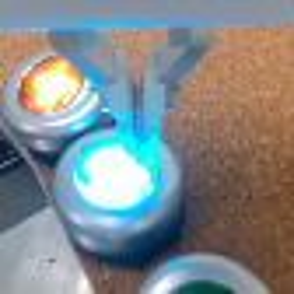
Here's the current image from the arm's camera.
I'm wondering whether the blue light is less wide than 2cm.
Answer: No
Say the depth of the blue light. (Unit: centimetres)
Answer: Approximately 16.7cm.
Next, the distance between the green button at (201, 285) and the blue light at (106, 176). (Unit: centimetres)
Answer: My estimate is 6.1cm.
